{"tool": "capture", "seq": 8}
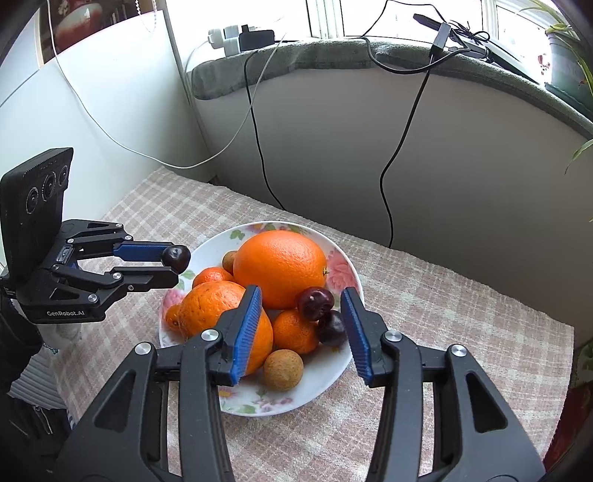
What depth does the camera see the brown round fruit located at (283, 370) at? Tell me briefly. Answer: Roughly 12.8 centimeters from the viewpoint.
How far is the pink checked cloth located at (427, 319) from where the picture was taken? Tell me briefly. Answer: Close to 17.2 centimeters.
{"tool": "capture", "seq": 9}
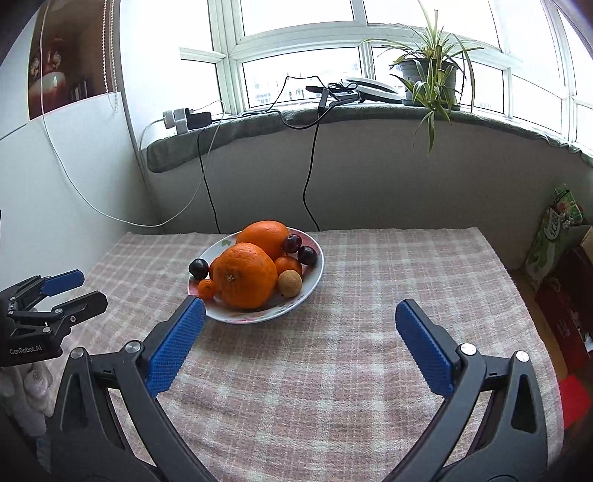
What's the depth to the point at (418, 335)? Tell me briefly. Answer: 7.9 centimeters or so.
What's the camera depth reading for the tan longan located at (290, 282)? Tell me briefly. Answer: 23.9 centimeters.
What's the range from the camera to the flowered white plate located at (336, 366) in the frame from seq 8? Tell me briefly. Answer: Estimated at 13.6 centimeters.
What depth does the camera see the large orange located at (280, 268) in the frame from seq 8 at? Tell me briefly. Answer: Roughly 15.6 centimeters from the viewpoint.
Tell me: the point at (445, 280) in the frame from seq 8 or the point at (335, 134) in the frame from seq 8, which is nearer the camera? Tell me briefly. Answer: The point at (445, 280) in the frame from seq 8 is nearer the lens.
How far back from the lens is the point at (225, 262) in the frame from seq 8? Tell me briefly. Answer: Looks like 20.7 centimeters.
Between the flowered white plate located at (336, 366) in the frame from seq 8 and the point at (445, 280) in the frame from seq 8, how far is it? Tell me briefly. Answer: It's about 14.1 centimeters.
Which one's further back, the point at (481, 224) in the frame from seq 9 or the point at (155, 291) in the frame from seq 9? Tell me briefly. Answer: The point at (481, 224) in the frame from seq 9 is the more distant one.
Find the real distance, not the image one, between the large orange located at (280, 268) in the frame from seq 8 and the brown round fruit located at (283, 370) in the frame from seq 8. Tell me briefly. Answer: About 6.9 centimeters apart.
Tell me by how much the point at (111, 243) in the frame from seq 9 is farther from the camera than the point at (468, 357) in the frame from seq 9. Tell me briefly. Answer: 39.8 centimeters behind.
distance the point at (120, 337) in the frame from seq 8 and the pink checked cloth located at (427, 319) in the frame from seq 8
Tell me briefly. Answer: Around 32.9 centimeters, point to point.
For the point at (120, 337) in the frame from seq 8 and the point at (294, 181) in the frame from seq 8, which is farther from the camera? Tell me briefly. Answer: The point at (294, 181) in the frame from seq 8 is further away.
